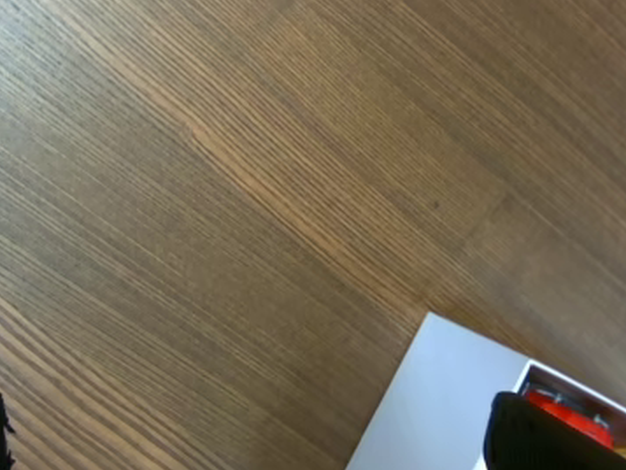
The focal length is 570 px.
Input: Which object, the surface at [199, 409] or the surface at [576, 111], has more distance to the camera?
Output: surface at [576, 111]
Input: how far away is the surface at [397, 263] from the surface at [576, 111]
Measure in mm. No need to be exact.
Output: 142
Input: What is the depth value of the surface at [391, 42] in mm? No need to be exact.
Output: 318
